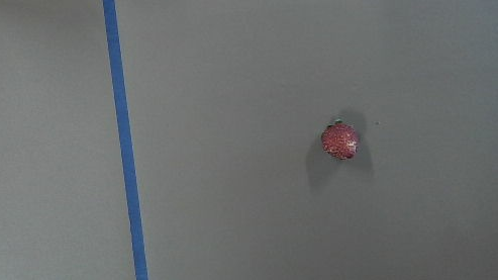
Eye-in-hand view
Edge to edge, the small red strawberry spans 0.031 meters.
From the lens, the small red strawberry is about 0.392 meters away.
